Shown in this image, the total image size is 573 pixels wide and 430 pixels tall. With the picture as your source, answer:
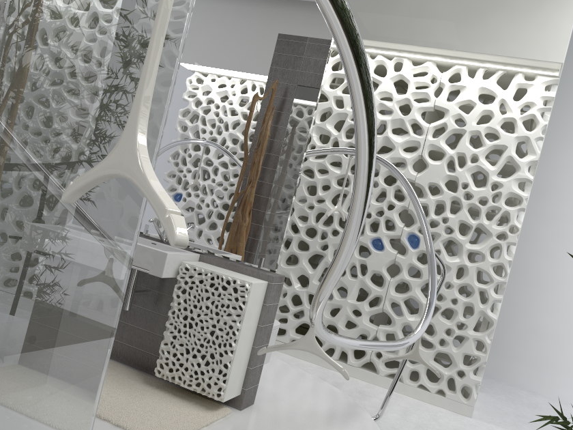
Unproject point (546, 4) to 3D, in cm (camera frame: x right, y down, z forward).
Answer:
(215, -174, 512)

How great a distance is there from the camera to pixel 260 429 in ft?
11.3

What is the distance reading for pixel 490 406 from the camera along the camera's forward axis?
6.05 m

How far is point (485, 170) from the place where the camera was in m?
5.57

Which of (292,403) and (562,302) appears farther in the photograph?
(562,302)

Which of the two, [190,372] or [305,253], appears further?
[305,253]

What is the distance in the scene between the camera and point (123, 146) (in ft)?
3.14

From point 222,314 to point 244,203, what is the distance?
30.9 inches

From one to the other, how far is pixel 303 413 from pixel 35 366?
2.35 m

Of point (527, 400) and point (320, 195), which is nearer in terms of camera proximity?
point (320, 195)

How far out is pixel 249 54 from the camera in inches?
156

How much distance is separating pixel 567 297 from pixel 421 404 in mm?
2892

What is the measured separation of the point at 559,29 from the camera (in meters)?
5.06

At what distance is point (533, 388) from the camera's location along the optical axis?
24.1 feet

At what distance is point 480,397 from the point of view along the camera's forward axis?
6330 mm

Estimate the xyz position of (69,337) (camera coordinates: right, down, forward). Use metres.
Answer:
(-0.73, 0.41, 2.01)

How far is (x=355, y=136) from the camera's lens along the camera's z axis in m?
1.64

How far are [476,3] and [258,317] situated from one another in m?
3.47

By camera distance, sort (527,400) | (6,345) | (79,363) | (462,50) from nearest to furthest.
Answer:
(6,345), (79,363), (462,50), (527,400)

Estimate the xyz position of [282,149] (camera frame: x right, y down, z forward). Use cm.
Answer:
(-2, -42, 384)

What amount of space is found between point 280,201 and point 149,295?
3.49 ft

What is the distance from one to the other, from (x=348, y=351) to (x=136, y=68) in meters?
4.39

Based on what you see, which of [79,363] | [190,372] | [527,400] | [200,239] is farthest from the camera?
[527,400]
